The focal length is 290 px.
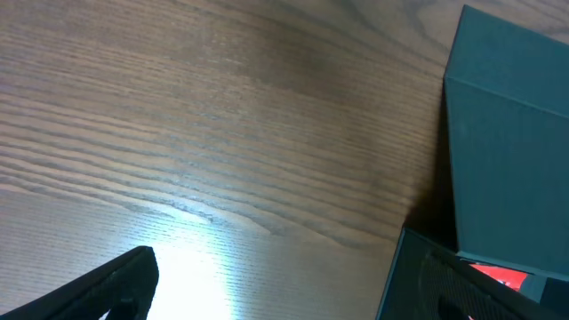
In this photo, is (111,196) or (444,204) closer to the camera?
(111,196)

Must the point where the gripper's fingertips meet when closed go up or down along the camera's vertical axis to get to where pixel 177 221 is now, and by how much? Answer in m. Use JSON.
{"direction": "down", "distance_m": 0.024}

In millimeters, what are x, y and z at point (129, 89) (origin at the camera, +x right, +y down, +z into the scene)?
(-142, -64, 258)

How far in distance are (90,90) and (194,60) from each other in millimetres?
95

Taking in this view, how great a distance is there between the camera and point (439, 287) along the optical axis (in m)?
0.083

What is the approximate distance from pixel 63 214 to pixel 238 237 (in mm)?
159

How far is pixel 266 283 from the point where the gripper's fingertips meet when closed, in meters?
0.216

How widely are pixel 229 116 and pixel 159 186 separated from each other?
93mm

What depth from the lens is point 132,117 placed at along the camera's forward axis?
261 millimetres

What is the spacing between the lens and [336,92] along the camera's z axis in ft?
0.942

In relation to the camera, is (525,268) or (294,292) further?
(294,292)

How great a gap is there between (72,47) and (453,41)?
0.368m

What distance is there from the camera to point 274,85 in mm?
278

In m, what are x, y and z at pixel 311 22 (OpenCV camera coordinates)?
(0.023, -0.134, 0.279)

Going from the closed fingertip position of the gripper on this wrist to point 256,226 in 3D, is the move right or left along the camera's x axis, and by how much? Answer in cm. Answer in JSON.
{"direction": "left", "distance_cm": 2.9}

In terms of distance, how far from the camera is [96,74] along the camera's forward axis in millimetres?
253

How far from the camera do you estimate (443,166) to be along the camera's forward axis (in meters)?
0.311

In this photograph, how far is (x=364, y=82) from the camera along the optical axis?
0.291 m

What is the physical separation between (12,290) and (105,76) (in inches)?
8.22

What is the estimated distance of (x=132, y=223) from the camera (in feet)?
0.877

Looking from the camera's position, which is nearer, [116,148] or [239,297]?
[116,148]

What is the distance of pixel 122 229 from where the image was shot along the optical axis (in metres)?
0.266

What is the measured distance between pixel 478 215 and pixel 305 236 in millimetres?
156

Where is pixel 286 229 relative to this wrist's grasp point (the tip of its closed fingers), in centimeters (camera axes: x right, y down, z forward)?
(0.0, 3.5, 19.4)

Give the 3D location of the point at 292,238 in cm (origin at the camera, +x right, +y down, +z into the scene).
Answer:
(0.6, 7.8, 29.1)
